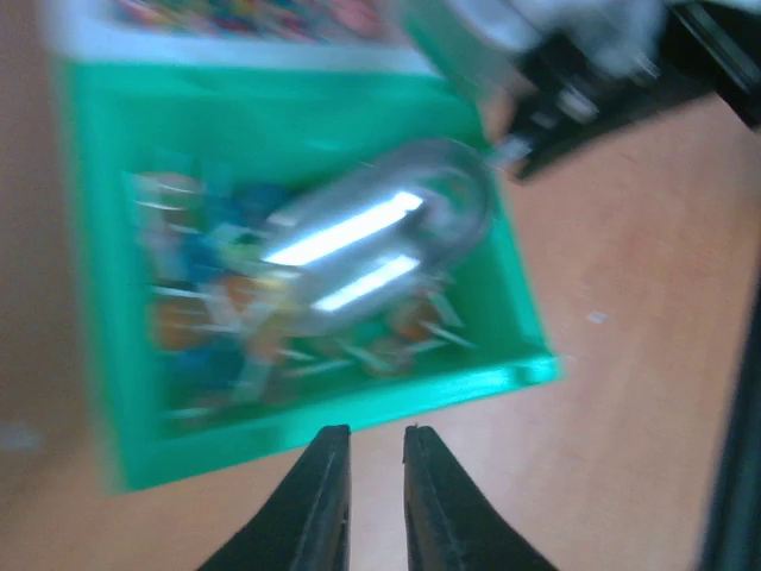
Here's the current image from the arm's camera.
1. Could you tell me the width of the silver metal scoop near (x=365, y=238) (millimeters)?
61
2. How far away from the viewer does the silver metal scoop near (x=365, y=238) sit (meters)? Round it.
0.20
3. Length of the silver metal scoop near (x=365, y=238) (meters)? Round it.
0.10
